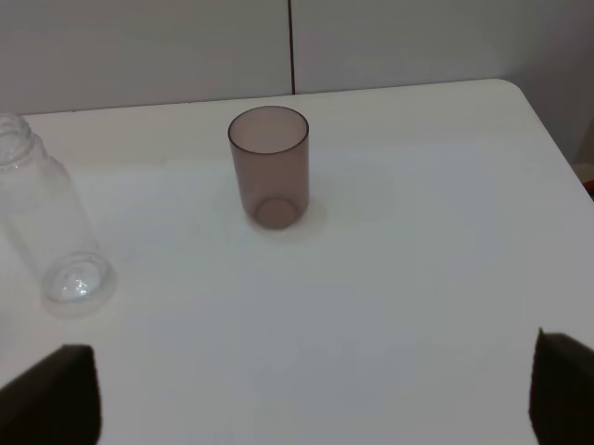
**What's the depth to the mauve-pink cup at 270,167? Answer in a sentence.**
Measured from the camera, the mauve-pink cup at 270,167 is 0.458 m away.

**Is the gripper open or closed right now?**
The gripper is open, with its two dark fingers far apart.

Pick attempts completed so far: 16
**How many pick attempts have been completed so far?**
So far, 16 pick attempts have been completed.

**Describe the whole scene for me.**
A white tabletop stands against a pale grey panel, with a brownish-mauve cup near the back edge. A clear, see-through container is on the left side, partly cut off by the edge of the photo. Two dark gripper fingers show at the lower corners, and much of the table is empty.

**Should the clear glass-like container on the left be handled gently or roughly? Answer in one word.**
Gently

